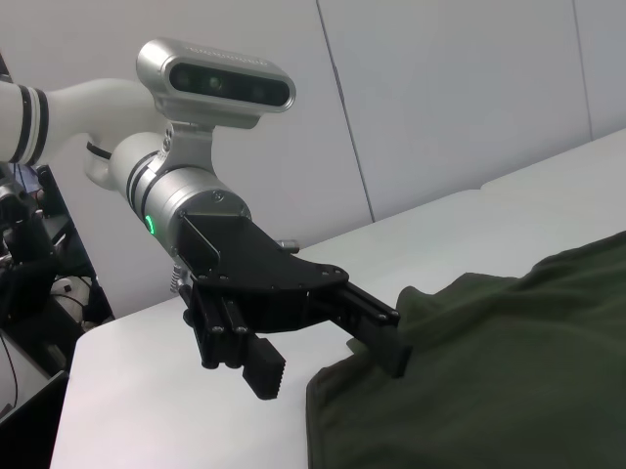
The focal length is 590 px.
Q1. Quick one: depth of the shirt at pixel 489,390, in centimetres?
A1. About 42.3 cm from the camera.

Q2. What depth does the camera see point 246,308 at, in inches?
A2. Point 246,308 sits about 11.7 in away.

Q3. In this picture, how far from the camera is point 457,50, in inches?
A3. It's roughly 33.6 in from the lens.

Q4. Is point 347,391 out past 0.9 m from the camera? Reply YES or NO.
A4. NO

